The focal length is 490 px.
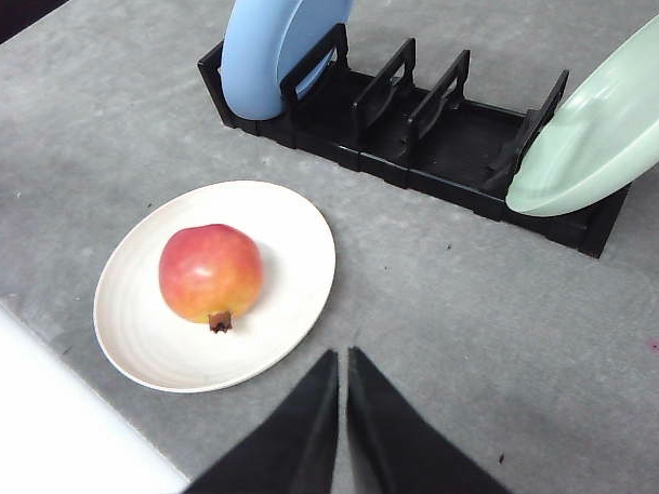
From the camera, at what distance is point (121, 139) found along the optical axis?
57.1cm

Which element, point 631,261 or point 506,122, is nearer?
point 631,261

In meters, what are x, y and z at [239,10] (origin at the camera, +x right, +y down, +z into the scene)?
(-0.070, -0.185, 0.386)

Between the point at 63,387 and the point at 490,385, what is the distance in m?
0.327

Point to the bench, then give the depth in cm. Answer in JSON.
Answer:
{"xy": [440, 304], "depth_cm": 37.9}

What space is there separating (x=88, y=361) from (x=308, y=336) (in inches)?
7.18

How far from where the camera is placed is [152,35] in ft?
2.301

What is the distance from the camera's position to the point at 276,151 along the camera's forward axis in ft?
1.696

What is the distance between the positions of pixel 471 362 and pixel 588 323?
8.9 cm

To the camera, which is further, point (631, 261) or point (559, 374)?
point (631, 261)

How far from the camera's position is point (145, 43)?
69.2cm

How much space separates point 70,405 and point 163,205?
182 millimetres

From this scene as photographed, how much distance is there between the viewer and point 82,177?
0.543m

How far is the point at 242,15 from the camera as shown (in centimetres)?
38.7

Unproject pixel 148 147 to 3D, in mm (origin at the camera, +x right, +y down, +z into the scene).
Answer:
(-202, -111, 555)

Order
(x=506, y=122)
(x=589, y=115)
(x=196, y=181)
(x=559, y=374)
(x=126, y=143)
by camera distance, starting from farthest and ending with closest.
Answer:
(x=126, y=143)
(x=196, y=181)
(x=506, y=122)
(x=589, y=115)
(x=559, y=374)

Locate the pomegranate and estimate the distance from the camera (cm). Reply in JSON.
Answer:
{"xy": [209, 272], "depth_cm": 34.4}

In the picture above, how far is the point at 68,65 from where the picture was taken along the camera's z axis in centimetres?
69.1

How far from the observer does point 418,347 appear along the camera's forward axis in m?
0.362

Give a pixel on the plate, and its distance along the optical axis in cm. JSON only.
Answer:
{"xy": [293, 234], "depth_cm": 43.3}
